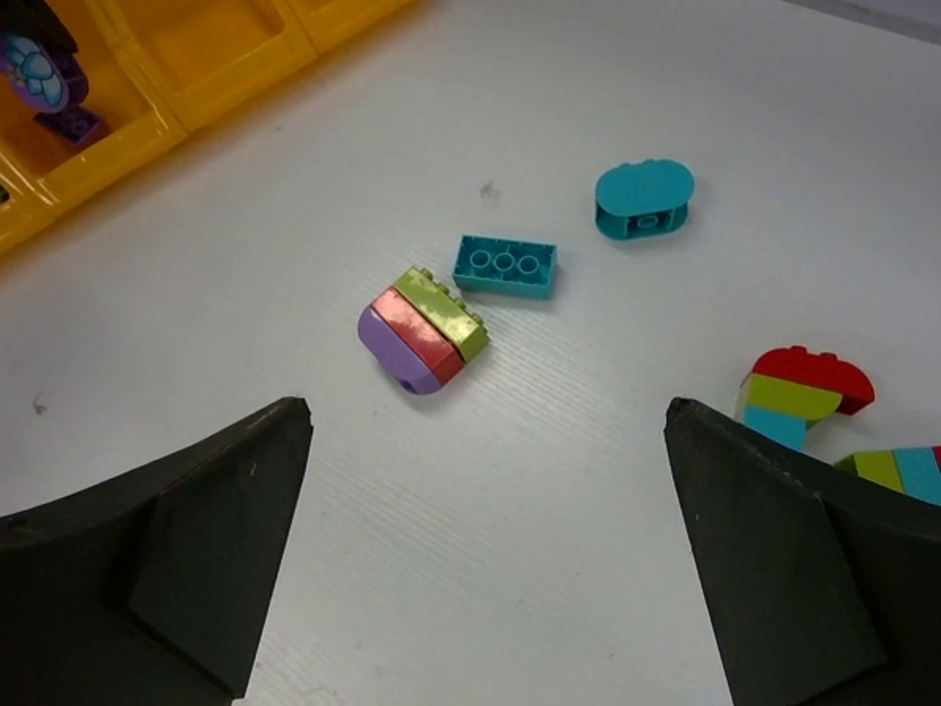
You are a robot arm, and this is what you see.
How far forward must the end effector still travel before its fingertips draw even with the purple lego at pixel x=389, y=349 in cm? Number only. 15.6
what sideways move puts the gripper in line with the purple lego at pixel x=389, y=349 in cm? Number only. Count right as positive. -5.9
